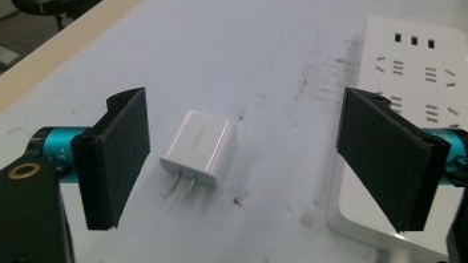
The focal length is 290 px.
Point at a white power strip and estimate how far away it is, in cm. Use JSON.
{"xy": [414, 65], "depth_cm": 24.7}
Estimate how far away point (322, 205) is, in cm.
21.3
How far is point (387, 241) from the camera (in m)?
0.18
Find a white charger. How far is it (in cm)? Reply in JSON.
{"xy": [197, 157], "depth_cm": 21.2}
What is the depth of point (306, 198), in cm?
21.6
